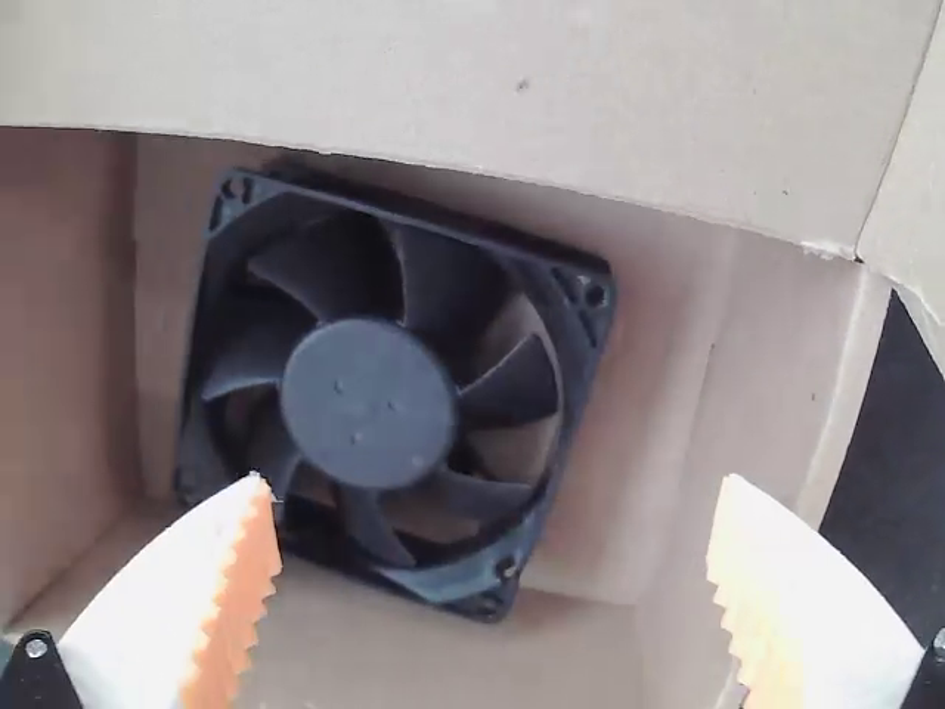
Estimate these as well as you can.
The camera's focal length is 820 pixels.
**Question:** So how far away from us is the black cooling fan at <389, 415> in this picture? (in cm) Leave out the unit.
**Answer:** 19.1

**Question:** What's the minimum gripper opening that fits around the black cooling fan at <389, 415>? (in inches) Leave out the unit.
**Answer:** 3.8

